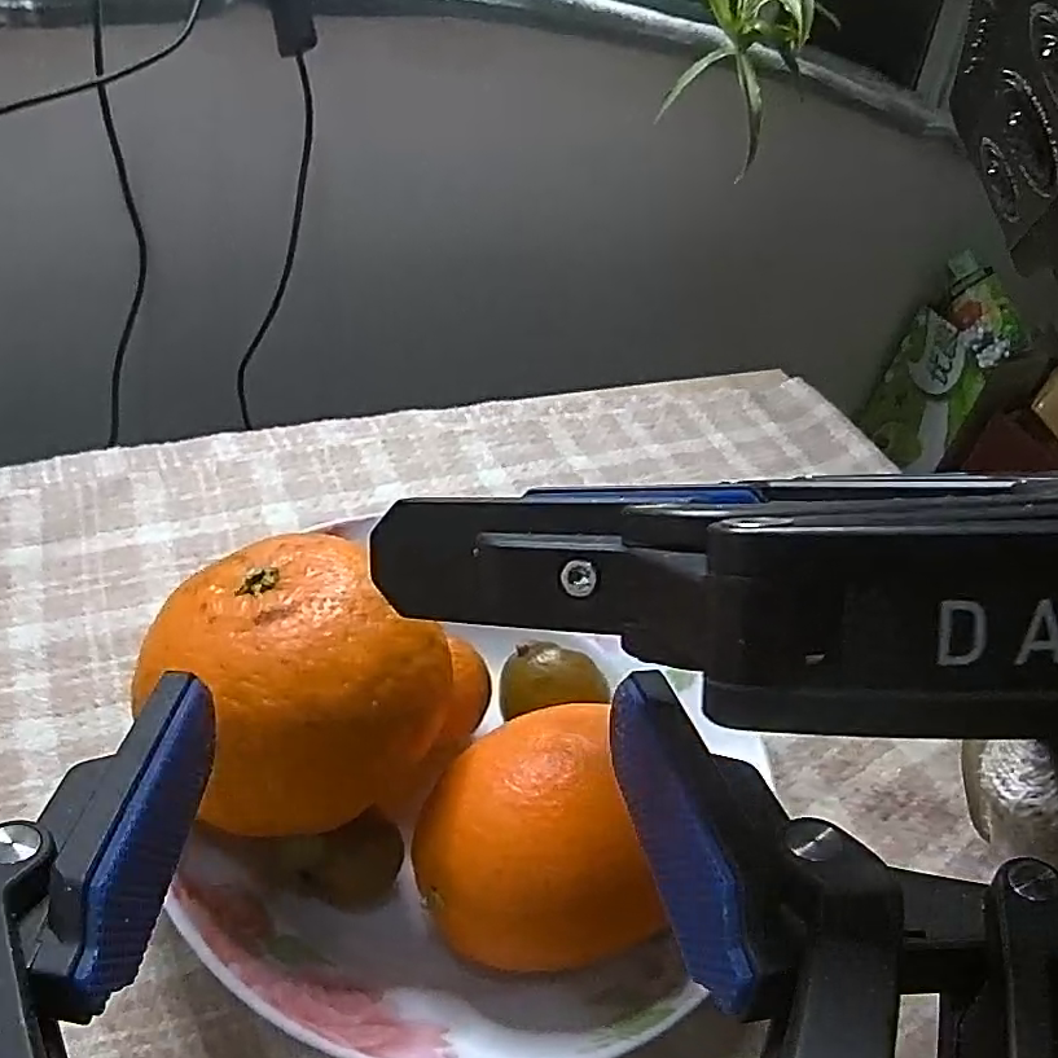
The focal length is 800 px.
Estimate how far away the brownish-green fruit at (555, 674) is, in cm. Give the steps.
Physical span ≈ 3.0 cm
Endpoints: (499, 685), (597, 666)
Span in pixels = √((597 − 499)² + (685 − 666)²) = 100 px
Depth = focal length × physical span / span in pixels = 800 × 3.0 / 100 = 24.0 cm
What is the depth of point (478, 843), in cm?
15.7
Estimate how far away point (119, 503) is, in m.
0.296
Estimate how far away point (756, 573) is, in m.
0.066
